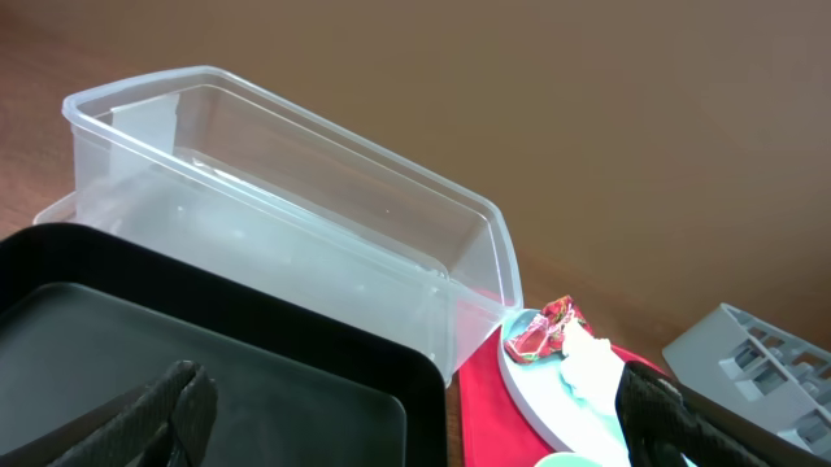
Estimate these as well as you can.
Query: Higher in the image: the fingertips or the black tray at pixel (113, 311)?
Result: the black tray at pixel (113, 311)
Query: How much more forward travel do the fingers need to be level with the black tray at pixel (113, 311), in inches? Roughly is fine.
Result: 6
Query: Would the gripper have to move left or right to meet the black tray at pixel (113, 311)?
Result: left
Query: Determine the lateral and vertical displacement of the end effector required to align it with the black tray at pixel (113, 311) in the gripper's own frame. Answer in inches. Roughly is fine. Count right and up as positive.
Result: (-7, -3)
